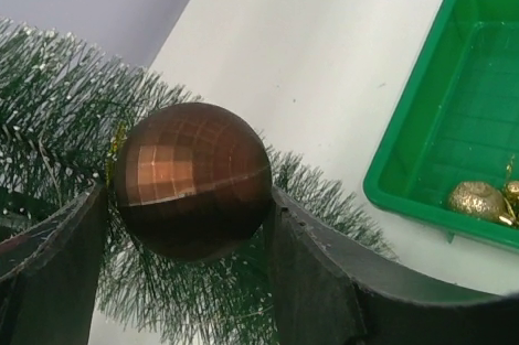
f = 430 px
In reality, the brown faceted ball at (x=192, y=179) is 4.9 cm wide.
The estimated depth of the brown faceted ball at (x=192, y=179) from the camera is 12.7 cm.
